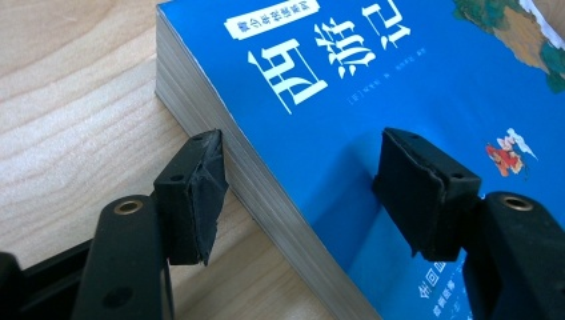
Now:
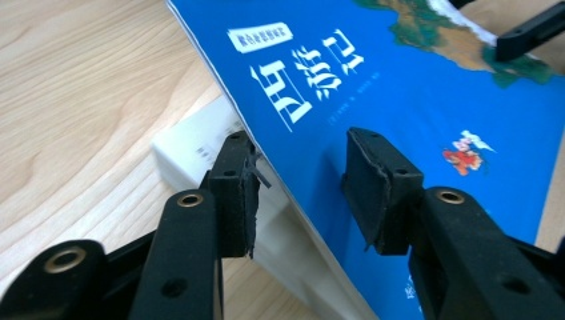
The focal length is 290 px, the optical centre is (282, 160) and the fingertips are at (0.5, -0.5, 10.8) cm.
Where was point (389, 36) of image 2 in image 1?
[449, 7]
